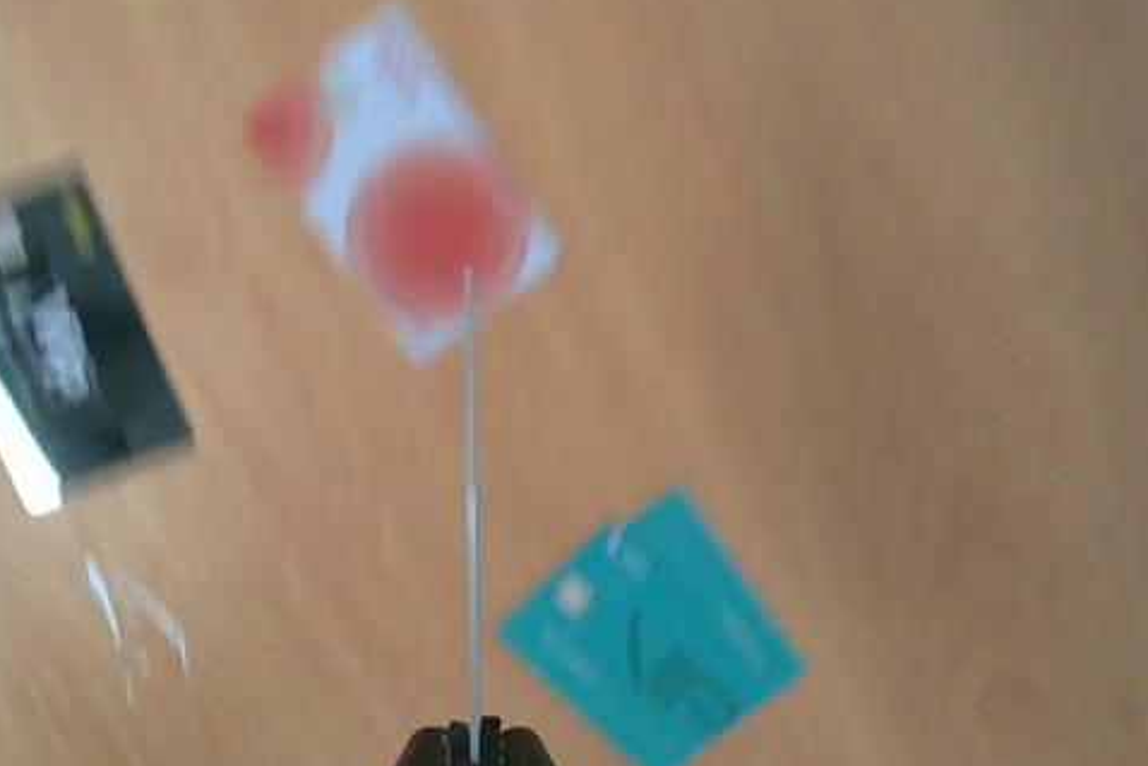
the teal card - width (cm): 7.0
